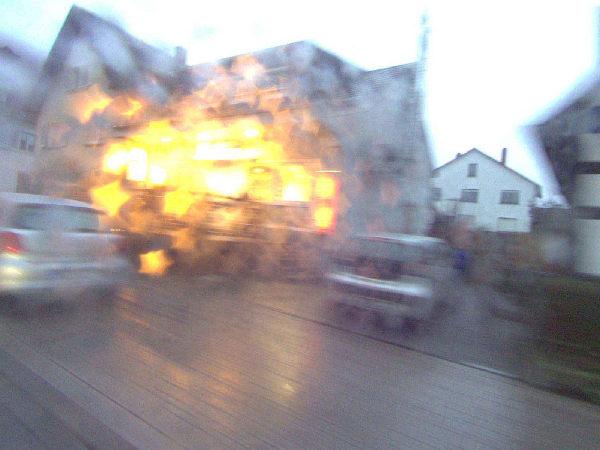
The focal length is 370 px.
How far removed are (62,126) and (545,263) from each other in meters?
22.5

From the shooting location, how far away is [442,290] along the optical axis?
574cm

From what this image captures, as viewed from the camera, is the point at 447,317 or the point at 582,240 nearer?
the point at 582,240

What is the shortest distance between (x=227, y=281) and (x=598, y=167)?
23.9ft

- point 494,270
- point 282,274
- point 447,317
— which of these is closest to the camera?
point 447,317

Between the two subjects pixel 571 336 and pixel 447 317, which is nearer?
pixel 571 336

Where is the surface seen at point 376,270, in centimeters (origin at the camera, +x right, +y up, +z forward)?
(121, -69, 577)

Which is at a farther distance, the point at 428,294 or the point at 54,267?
the point at 428,294

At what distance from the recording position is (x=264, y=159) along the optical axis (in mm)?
11249

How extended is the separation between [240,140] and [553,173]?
864 cm

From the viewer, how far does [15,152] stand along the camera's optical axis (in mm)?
33263

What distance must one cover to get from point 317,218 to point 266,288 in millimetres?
2588

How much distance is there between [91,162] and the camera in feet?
58.3

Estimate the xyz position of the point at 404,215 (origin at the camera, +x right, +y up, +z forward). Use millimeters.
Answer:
(3968, 352, 13808)

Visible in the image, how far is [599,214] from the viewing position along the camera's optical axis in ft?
17.6

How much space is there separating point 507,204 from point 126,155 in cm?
3532

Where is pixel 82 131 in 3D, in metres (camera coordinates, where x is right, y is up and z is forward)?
(-10.38, 4.29, 18.57)

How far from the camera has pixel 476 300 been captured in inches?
339

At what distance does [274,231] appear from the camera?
10815mm

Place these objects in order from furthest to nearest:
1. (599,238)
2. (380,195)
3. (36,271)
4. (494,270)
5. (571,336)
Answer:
(380,195)
(494,270)
(599,238)
(36,271)
(571,336)

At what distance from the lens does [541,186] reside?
1379 inches

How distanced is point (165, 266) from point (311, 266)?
373cm

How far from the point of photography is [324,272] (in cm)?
971
